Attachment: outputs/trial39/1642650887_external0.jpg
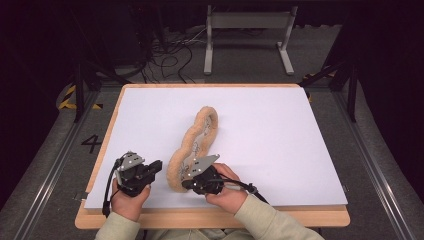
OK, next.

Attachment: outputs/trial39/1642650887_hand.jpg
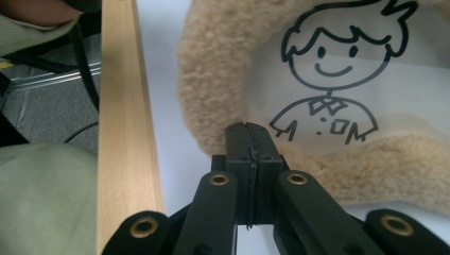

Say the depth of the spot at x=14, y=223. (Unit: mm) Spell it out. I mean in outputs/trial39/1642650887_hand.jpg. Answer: One hundred seventy-seven millimetres.
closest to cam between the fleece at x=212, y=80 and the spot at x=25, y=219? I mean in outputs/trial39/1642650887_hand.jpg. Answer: The fleece at x=212, y=80.
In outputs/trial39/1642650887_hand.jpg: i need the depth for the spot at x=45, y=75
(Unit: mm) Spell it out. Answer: One thousand one hundred nineteen millimetres.
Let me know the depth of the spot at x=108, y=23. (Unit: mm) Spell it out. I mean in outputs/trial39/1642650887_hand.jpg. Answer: Two hundred fifty-six millimetres.
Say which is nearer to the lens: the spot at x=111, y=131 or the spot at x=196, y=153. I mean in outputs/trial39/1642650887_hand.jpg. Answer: The spot at x=196, y=153.
